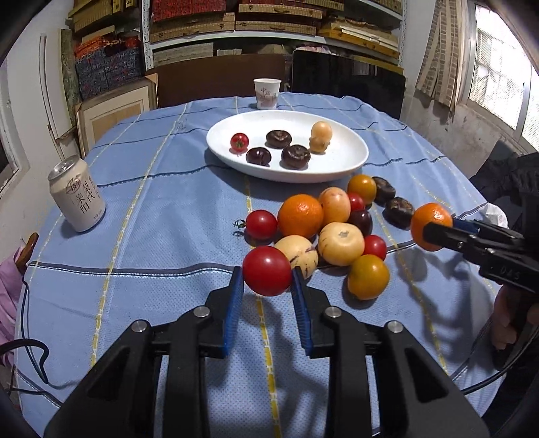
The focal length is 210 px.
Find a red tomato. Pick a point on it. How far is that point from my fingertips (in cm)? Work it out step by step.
Where the fingertips would meet: at (266, 276), depth ≈ 13.1 cm
Red tomato: at (266, 268), depth ≈ 11.1 cm
Ahead = object depth - fingertip depth = 11.1 - 13.1 = -2.0 cm
Right of the fingertips ≈ 0.0 cm
Down from the fingertips ≈ -1.0 cm
Total distance = √(ahead² + right² + down²) = √((-2.0)² + 0.0² + (-1.0)²) = 2.2 cm
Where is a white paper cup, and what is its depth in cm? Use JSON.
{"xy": [266, 89], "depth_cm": 44.9}
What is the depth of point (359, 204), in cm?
21.1
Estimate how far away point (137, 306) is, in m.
0.147
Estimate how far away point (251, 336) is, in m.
0.138
